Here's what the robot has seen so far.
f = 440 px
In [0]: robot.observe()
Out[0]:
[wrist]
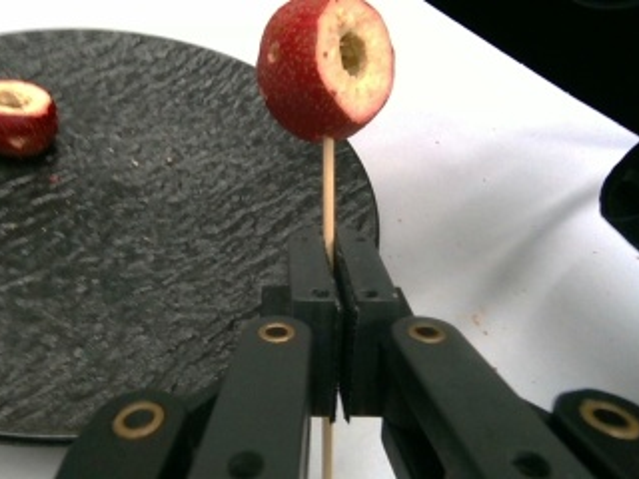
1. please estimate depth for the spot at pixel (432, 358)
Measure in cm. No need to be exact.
7cm
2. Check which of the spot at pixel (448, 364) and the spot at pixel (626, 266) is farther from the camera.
the spot at pixel (626, 266)
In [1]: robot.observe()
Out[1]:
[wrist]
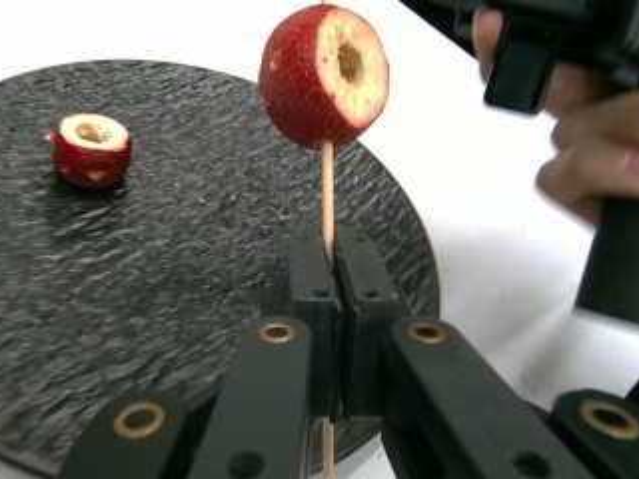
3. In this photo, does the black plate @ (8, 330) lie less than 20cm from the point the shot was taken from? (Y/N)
Y
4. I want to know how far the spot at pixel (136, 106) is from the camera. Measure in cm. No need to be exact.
21cm
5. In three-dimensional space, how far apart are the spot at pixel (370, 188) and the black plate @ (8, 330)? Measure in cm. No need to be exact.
16cm
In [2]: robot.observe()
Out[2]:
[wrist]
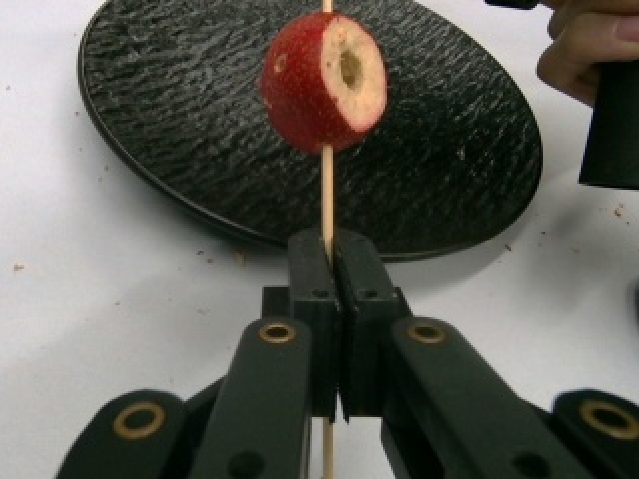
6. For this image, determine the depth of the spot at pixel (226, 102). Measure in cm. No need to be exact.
19cm
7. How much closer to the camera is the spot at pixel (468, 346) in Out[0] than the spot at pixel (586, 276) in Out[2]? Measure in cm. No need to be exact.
12cm
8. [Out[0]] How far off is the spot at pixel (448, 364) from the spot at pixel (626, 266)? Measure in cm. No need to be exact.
24cm
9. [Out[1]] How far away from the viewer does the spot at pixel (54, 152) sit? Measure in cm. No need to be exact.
16cm
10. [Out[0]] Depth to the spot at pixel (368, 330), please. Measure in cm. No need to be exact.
8cm
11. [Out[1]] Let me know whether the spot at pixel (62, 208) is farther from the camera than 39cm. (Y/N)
N
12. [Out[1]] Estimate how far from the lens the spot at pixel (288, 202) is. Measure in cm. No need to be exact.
21cm
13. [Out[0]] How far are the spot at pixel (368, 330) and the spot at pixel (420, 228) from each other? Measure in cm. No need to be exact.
16cm
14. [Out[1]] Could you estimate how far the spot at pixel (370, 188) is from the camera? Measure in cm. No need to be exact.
22cm
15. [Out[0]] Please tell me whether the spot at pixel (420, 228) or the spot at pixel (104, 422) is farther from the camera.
the spot at pixel (420, 228)
